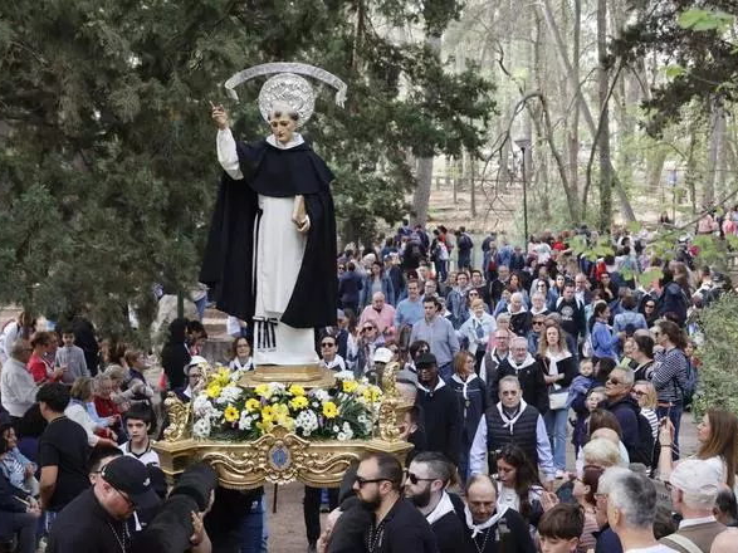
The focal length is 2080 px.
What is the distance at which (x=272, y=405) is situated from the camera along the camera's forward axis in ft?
41.6

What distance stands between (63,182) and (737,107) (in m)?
47.6

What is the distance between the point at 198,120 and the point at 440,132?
11.8 metres

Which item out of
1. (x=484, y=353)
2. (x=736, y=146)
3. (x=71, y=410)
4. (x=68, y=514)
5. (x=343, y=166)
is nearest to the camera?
(x=68, y=514)

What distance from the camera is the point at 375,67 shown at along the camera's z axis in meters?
34.4

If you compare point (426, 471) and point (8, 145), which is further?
point (8, 145)

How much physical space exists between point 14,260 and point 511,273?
1953 centimetres

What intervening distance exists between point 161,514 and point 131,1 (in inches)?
471

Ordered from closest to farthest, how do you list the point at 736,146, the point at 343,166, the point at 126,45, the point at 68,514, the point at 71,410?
the point at 68,514 → the point at 71,410 → the point at 126,45 → the point at 343,166 → the point at 736,146

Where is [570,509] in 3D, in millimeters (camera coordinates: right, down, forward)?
(985, 1142, 10181)

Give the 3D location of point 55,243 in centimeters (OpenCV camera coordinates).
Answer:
(-285, -30, 1889)

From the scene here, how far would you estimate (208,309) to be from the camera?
43.9 m

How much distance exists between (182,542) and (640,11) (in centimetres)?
3094

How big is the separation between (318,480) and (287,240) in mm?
1596

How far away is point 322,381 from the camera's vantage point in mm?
13301

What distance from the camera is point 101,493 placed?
31.9 feet

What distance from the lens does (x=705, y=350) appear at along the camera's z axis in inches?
844

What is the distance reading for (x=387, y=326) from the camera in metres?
26.9

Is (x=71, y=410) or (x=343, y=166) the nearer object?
(x=71, y=410)

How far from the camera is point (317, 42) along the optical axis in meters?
25.7

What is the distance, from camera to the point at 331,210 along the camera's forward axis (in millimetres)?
13465

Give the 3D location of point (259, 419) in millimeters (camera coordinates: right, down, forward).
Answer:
(-666, 869, 12645)
